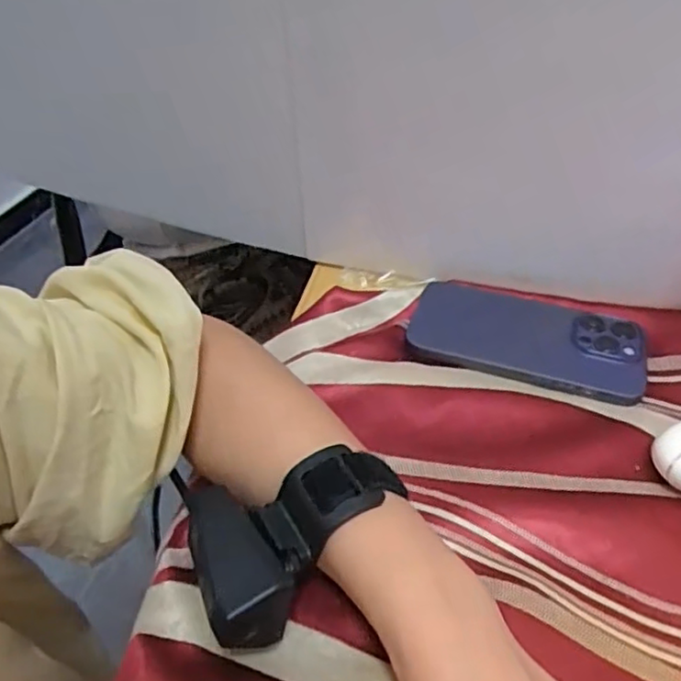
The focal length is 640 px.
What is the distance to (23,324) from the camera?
10.73 inches

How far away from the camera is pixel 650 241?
16.69 inches

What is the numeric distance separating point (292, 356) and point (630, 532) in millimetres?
212

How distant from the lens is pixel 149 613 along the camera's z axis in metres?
0.289

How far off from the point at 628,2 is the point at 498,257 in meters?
0.189

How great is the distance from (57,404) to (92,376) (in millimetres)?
18

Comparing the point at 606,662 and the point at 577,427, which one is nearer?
the point at 606,662

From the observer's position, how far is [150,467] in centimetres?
28.5

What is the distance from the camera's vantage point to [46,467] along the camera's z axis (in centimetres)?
26.4

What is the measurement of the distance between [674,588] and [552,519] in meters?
0.060

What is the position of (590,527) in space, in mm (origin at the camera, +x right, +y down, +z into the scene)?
(125, 93, 319)

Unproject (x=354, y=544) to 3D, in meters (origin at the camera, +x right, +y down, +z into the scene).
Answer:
(0.006, 0.083, 0.259)

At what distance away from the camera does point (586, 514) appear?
1.062 feet

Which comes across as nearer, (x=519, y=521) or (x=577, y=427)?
(x=519, y=521)

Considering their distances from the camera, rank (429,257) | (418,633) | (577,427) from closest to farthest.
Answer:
1. (418,633)
2. (577,427)
3. (429,257)

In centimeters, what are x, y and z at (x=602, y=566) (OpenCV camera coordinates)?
(12.5, 10.8, 30.3)

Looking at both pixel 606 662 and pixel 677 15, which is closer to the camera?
pixel 606 662

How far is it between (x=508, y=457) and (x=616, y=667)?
0.110 metres

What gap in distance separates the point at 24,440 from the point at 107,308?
0.070m

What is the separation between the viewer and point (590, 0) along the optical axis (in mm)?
295

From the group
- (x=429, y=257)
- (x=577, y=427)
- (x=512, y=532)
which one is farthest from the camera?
(x=429, y=257)

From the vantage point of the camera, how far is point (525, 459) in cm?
34.5

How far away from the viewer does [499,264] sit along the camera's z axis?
0.465 metres
